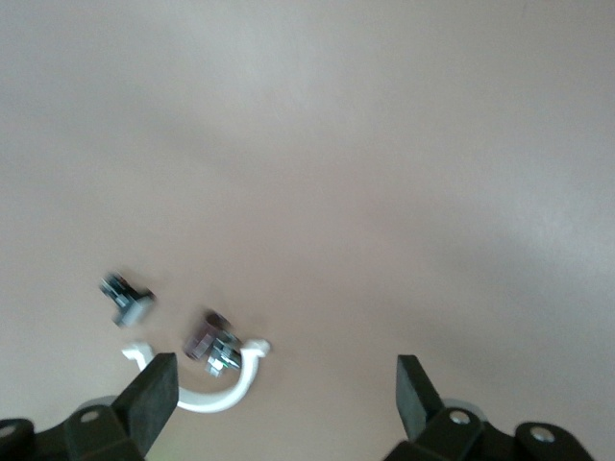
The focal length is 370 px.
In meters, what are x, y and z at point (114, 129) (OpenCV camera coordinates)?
(-0.237, -0.128, 0.448)

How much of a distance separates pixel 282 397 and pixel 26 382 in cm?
40.8

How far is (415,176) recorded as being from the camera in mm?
402

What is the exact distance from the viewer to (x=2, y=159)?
0.48m

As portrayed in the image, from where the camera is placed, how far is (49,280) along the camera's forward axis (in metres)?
0.52

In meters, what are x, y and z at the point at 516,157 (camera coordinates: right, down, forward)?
(0.212, -0.080, 0.381)

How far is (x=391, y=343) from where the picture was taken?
45.3 cm

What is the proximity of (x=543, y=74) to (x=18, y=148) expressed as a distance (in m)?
0.62

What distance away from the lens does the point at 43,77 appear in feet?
1.47

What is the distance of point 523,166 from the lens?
1.253 feet

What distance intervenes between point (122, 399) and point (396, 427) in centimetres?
44.9

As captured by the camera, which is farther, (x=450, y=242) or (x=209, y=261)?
(x=209, y=261)

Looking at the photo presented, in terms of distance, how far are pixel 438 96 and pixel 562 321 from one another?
28.4cm

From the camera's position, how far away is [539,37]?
13.89 inches

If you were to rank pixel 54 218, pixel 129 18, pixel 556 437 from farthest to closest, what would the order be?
pixel 54 218
pixel 129 18
pixel 556 437

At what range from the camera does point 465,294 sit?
424 mm

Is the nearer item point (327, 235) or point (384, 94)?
point (384, 94)

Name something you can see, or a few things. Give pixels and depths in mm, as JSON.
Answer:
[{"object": "clips", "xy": [212, 344], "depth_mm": 477}]
